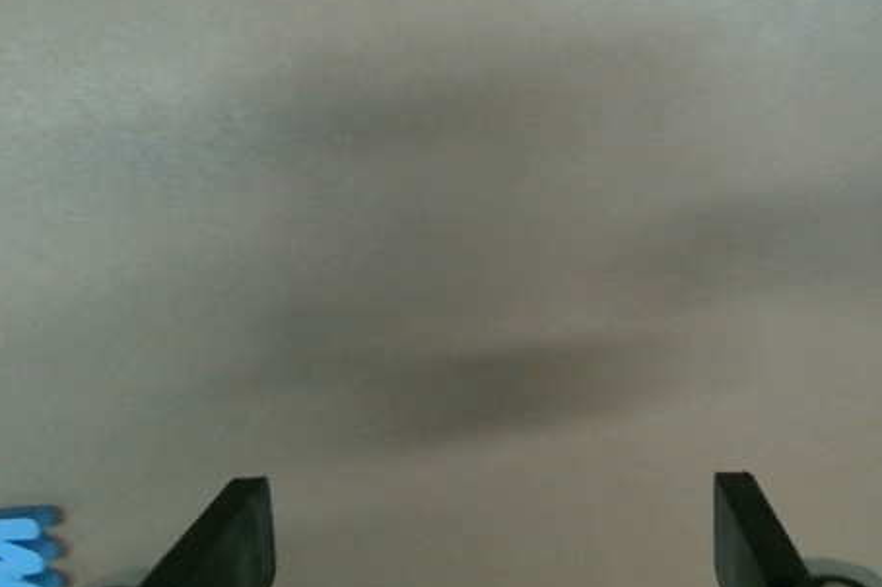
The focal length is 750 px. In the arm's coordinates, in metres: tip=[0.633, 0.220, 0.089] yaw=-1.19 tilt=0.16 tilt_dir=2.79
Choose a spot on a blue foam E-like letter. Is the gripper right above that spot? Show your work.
Blue foam E-like letter: at (16, 572)
Where the gripper would land: (539, 324)
Offset right in the image ≈ -0.204 m
Offset up in the image ≈ -0.104 m
Image right, in the arm's axes = (cos(yaw), sin(yaw)) = (cos(-1.19), sin(-1.19)) = (0.372, -0.928)
Image up, in the arm's axes = (-sin(yaw), cos(yaw)) = (0.928, 0.372)
Move = offset right × image right + offset up × image up = -0.204 × (0.372, -0.928) + (-0.104) × (0.928, 0.372) = (-0.172, 0.151) m
Goal = tip + move = (0.633, 0.220) + (-0.172, 0.151) = (0.461, 0.371) m
Length of the move = √((-0.172)² + 0.151²) = 0.229 m
Lined up (within 0.02 m)? 0.229 ≥ 0.02, so no
